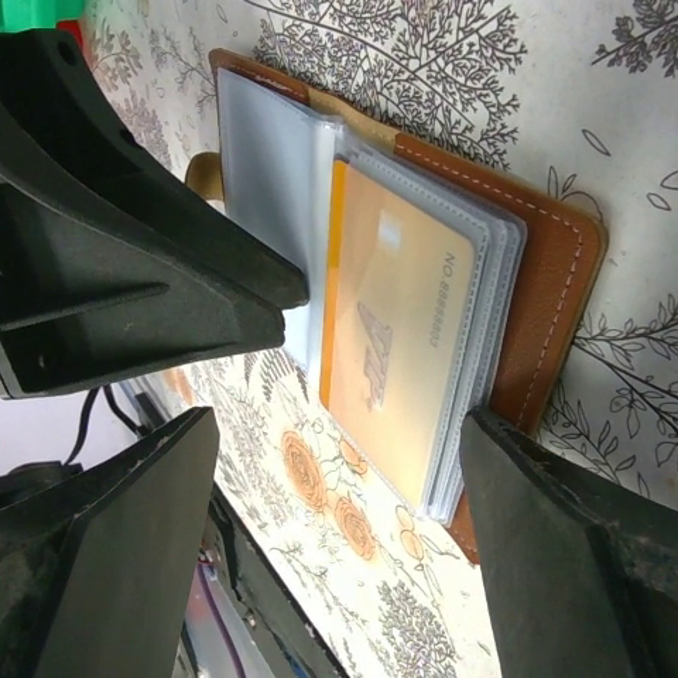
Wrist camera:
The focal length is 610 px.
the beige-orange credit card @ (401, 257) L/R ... Right.
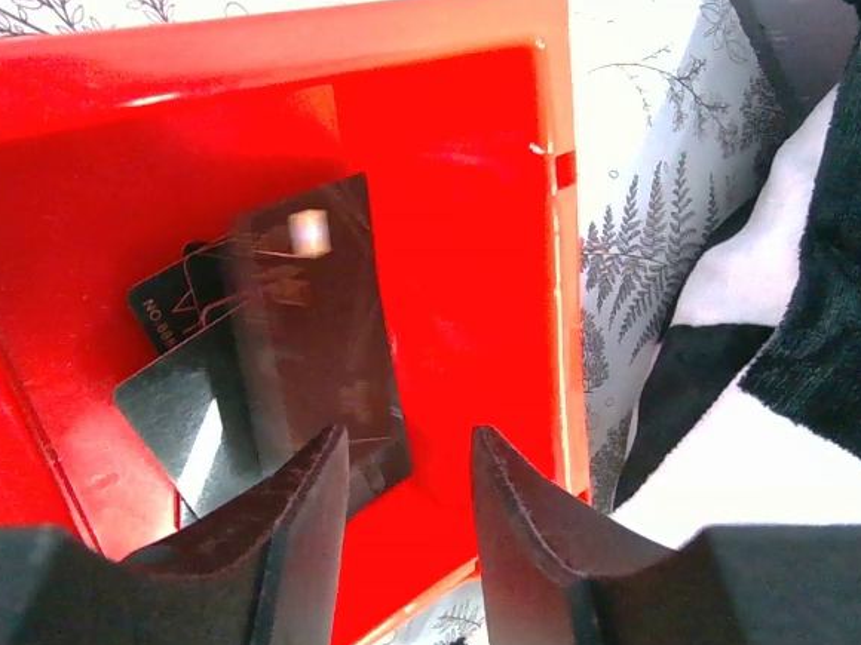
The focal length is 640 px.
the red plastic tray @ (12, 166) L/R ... Left.
